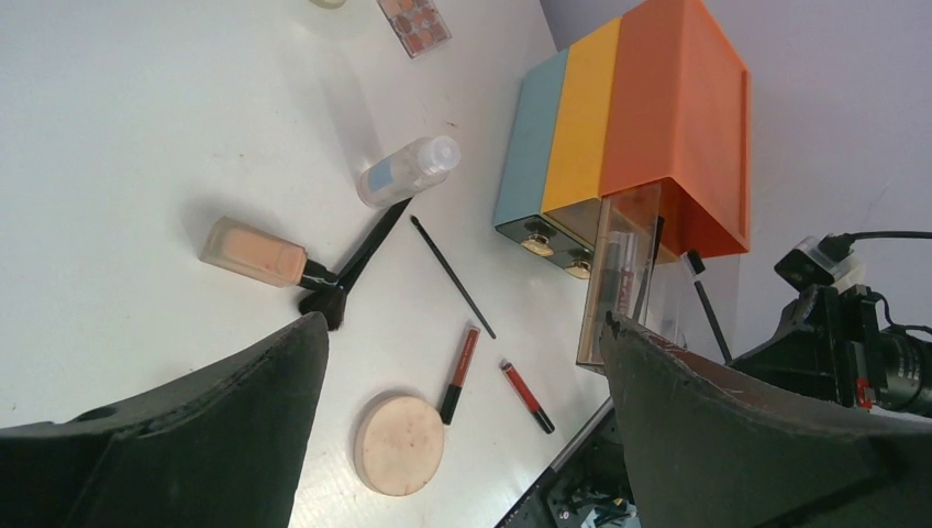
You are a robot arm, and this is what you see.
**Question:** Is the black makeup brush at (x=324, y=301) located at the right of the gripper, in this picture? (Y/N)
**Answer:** N

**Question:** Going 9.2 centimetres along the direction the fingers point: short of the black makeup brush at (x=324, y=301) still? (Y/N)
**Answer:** Y

